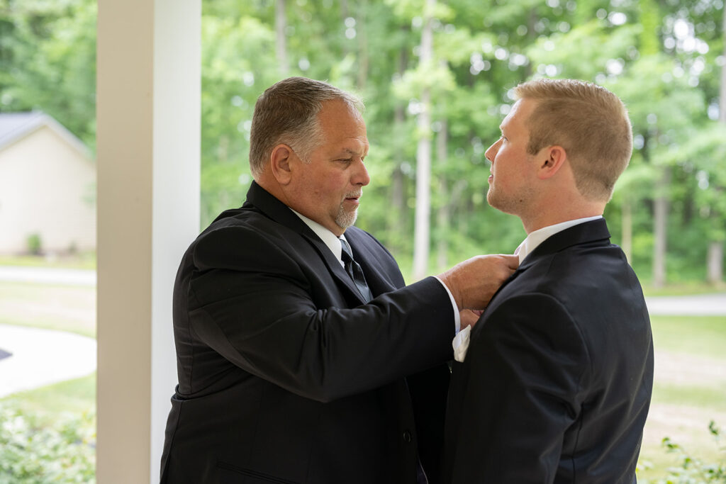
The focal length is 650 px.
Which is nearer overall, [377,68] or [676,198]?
[676,198]

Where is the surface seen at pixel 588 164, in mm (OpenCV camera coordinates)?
(458, -158, 1321)

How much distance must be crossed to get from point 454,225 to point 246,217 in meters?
6.39

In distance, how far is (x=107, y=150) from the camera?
2.11m

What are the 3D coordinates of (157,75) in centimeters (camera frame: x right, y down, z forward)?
(-64, -52, 203)

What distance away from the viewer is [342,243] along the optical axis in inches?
74.5

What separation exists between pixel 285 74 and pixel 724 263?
5.14m

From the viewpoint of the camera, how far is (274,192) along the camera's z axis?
1757 mm

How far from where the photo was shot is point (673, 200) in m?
6.18

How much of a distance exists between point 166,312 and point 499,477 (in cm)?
130

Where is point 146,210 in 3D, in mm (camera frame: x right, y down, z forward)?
(-686, -101, 2061)

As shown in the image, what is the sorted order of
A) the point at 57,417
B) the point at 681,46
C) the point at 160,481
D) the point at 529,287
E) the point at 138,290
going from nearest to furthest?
the point at 529,287 → the point at 160,481 → the point at 138,290 → the point at 57,417 → the point at 681,46

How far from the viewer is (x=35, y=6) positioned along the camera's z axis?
8.12 meters

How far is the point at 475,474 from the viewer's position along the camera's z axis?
4.06 ft

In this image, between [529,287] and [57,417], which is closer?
[529,287]

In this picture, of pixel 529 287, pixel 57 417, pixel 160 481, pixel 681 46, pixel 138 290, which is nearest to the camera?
pixel 529 287

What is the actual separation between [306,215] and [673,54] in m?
5.59

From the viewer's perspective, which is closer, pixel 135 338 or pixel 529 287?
pixel 529 287

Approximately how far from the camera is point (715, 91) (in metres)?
5.87

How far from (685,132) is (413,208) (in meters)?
3.32

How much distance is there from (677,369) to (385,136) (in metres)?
4.32

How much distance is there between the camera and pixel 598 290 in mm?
1271

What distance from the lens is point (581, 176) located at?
134cm
